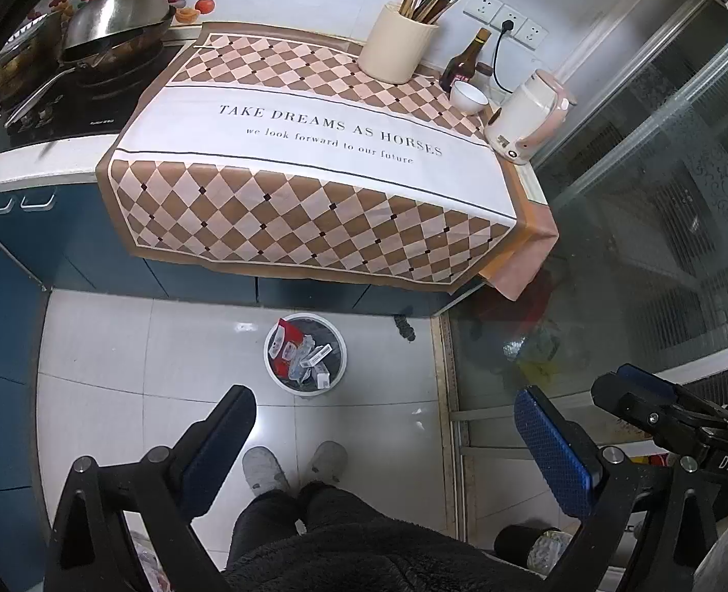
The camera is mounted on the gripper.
Prompt: If you stretched a string from the kettle seen at (527, 124) straight to the checkered cloth seen at (329, 173), how long would it be?
Response: ~48.8 cm

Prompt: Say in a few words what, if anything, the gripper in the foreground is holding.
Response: Nothing; its jaws are open

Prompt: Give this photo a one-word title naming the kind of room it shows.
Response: Kitchen

Prompt: From this vantage point, how far off is the point seen at (465, 57)?
Response: ~66.1 cm

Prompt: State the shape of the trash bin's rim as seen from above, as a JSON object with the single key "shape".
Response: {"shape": "round"}

Prompt: Need to know the nearer one: the small white trash bin seen at (340, 358) or the utensil holder seen at (398, 47).
Response: the utensil holder

